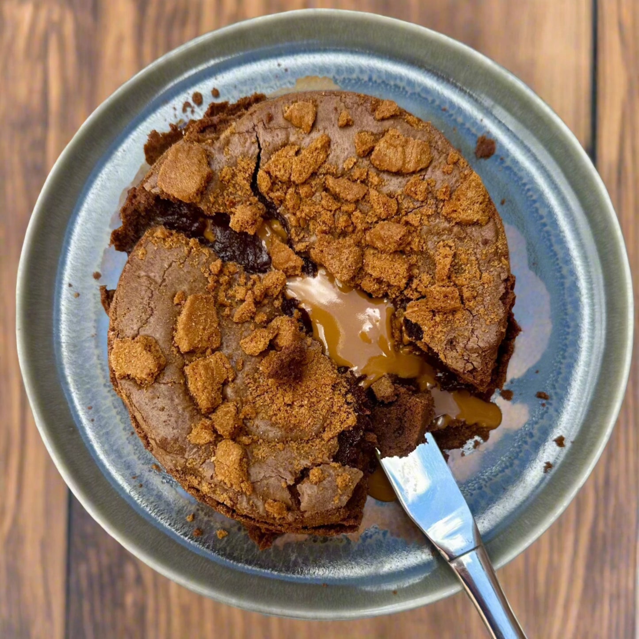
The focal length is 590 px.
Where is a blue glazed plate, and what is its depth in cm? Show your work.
Pixel: (545, 310)
Edges: (26, 382), (625, 257)
Span in pixels = sqrt((625 - 26)^2 + (382 - 257)^2) = 612 px
True span: about 22.5 cm
Depth = focal length * true span / span in pixels = 590 * 22.5 / 612 = 21.7 cm
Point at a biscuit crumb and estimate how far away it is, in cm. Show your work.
Pixel: (208, 380)
Edges: (200, 410), (218, 351)
Span in pixels = sqrt((218 - 200)^2 + (410 - 351)^2) = 62 px
True span: about 1.8 cm
Depth = focal length * true span / span in pixels = 590 * 1.8 / 62 = 17.1 cm
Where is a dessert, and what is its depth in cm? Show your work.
Pixel: (262, 337)
Edges: (224, 513), (377, 101)
Span in pixels = sqrt((377 - 224)^2 + (513 - 101)^2) = 439 px
True span: about 13.5 cm
Depth = focal length * true span / span in pixels = 590 * 13.5 / 439 = 18.1 cm
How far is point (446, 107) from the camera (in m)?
0.22
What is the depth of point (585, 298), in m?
0.22
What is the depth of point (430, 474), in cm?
20.5
